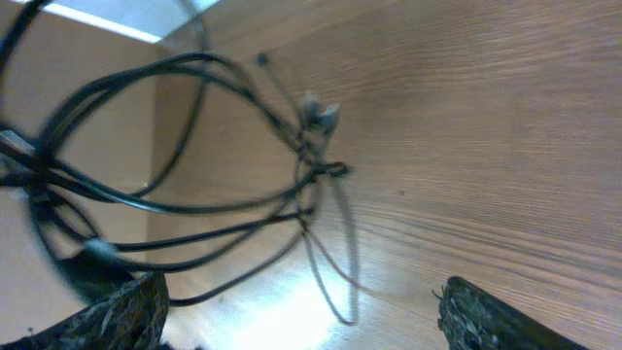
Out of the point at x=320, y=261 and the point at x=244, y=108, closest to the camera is the point at x=320, y=261.
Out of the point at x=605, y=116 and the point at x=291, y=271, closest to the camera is the point at x=605, y=116.
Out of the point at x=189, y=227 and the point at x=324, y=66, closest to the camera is the point at x=324, y=66.
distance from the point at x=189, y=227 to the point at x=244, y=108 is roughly 32 centimeters
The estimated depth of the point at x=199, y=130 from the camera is 70 centimeters.
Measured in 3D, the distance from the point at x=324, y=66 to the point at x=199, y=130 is 38 centimeters.
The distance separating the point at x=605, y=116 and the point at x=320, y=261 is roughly 33 centimeters.
